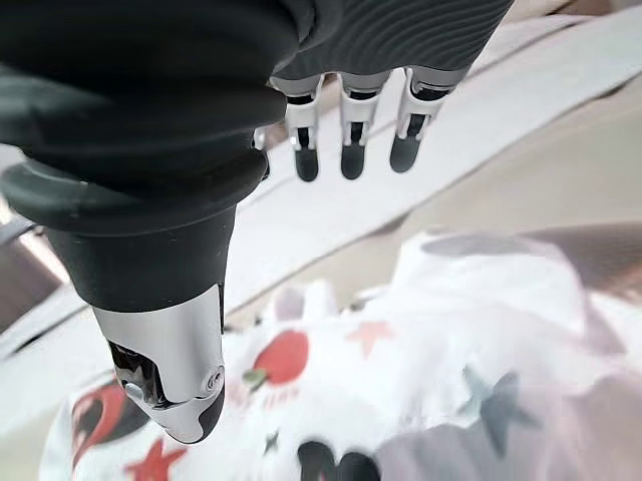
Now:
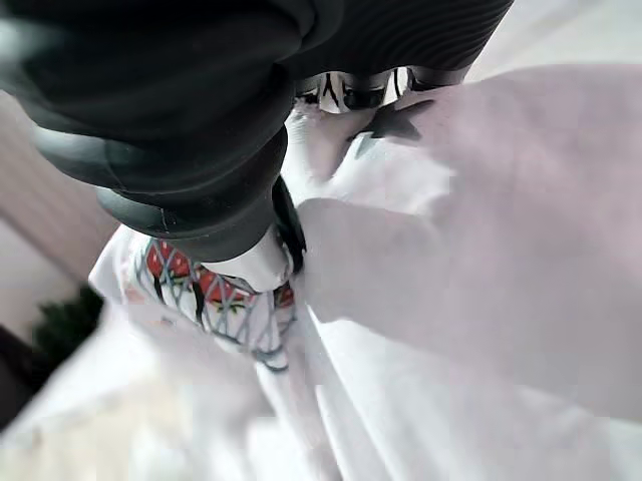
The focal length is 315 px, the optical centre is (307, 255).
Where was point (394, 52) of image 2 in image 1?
on the gripper
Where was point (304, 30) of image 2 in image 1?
on the gripper
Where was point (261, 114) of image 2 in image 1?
on the gripper
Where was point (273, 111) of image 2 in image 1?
on the gripper
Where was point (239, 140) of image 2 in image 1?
on the gripper
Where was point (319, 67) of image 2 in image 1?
on the gripper
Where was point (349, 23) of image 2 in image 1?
on the gripper
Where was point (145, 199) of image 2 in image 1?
on the gripper
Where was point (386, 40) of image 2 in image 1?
on the gripper
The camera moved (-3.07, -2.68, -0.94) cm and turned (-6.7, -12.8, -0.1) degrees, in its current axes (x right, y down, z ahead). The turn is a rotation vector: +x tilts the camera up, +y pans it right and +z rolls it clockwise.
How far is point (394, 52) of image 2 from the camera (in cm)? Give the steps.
Match in image 1: it moves with the camera, so can't triangulate
Depth ≈ 9.6 cm
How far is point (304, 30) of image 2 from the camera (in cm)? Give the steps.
Match in image 1: it moves with the camera, so can't triangulate
Depth ≈ 5.8 cm
